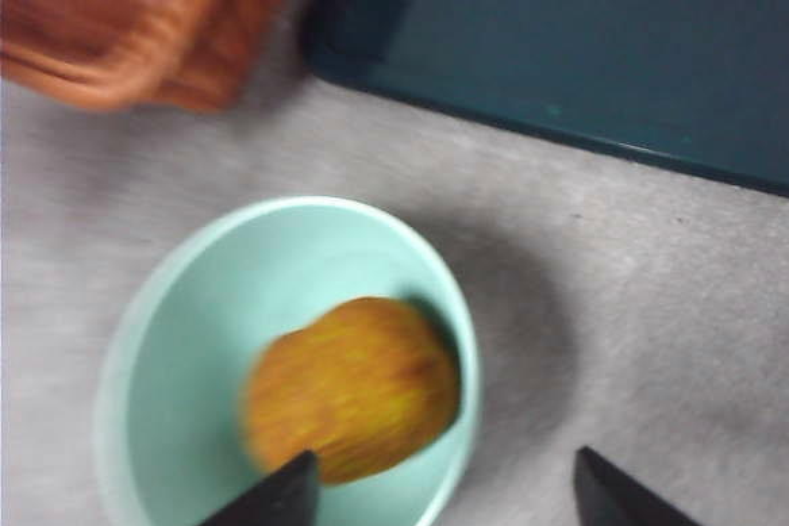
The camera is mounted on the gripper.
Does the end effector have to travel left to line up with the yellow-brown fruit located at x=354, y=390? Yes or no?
yes

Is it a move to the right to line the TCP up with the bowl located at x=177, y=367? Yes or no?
no

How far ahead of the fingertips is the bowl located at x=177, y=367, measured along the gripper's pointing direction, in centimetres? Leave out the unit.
8.2

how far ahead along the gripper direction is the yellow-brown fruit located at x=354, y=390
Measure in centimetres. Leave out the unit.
5.7

